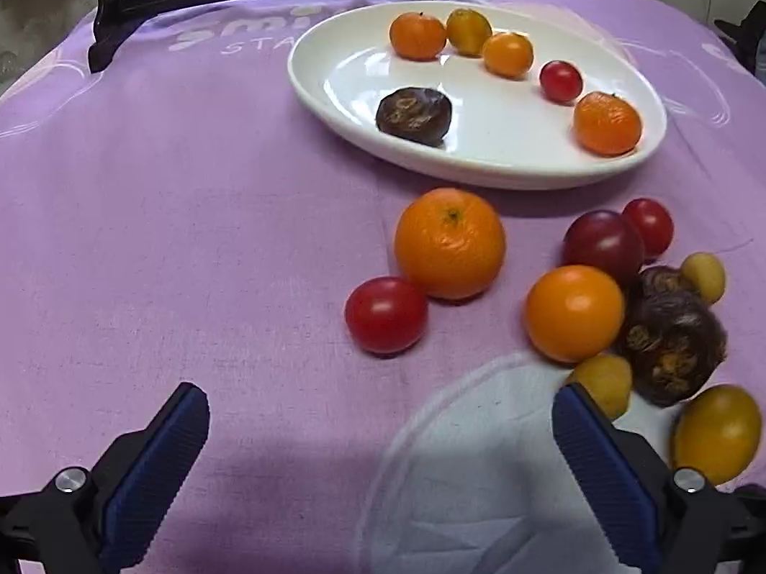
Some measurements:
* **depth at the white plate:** 25 centimetres
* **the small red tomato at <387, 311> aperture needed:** 3 centimetres
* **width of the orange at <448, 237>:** 4 centimetres
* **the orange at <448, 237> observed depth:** 16 centimetres
